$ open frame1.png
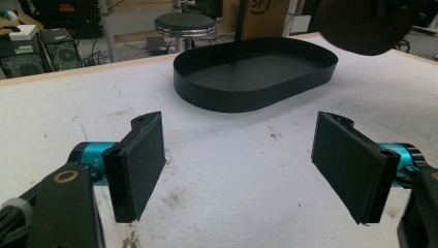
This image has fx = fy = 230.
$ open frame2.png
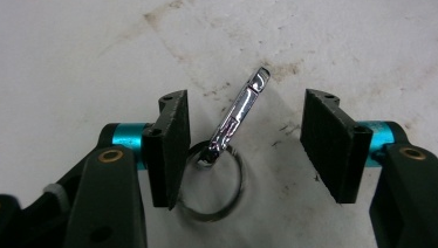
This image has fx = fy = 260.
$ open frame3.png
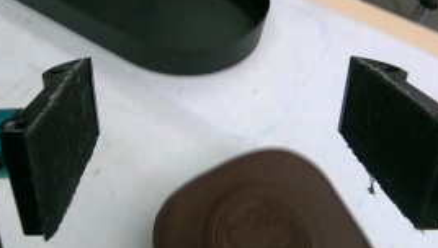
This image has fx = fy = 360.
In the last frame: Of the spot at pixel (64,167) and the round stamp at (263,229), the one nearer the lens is the spot at pixel (64,167).
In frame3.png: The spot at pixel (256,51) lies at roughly 0.31 m from the camera.
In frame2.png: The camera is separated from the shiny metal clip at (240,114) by 0.11 m.
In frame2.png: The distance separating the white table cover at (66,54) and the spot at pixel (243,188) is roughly 0.11 m.
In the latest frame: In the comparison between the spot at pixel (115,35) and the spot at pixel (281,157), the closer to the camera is the spot at pixel (281,157).
